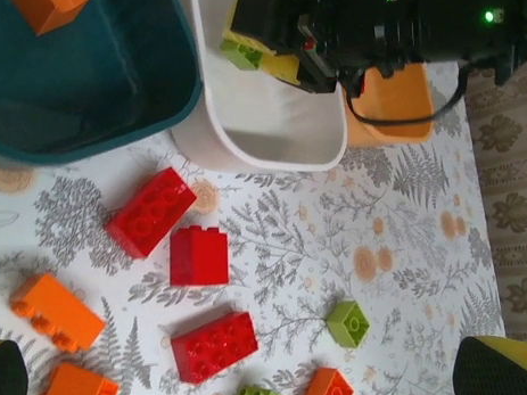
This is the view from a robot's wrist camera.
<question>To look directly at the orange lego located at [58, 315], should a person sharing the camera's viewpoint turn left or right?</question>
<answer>left</answer>
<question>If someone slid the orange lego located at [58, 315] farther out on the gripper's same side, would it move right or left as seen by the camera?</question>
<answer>left</answer>
